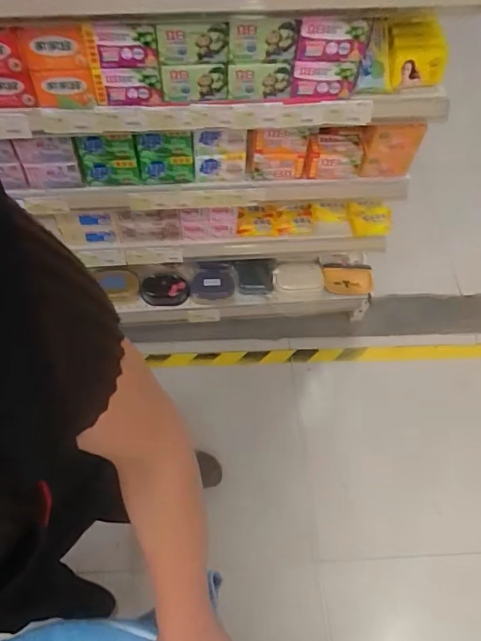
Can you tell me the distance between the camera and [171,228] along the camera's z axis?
1.188 metres

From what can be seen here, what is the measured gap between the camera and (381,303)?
5.282 ft

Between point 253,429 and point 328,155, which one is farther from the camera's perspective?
point 253,429

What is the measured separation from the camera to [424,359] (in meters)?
1.533

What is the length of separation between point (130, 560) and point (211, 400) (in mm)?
480

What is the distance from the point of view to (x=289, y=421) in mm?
1463

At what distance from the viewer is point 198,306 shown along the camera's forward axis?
138.3 cm

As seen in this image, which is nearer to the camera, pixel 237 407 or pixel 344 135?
pixel 344 135

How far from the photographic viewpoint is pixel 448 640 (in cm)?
119.3

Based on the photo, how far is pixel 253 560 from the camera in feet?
4.078

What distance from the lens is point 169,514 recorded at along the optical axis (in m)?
0.444

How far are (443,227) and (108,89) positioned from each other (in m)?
1.735

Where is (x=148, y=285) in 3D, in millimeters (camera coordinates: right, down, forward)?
(-251, -94, 1356)

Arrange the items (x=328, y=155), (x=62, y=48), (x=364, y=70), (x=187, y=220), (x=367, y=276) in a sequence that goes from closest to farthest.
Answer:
1. (x=62, y=48)
2. (x=364, y=70)
3. (x=328, y=155)
4. (x=187, y=220)
5. (x=367, y=276)

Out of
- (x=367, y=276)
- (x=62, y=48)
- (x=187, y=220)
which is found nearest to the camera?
(x=62, y=48)

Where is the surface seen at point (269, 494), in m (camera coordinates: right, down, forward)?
(0.079, 0.482, 1.375)

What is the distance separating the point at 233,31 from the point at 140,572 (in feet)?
3.831

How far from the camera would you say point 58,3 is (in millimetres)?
725

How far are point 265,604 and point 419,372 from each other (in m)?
0.784

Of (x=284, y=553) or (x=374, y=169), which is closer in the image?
(x=374, y=169)

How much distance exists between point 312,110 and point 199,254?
1.498ft

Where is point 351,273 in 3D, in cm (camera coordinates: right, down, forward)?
(31.4, -13.2, 142.7)

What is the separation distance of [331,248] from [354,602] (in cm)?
87.5
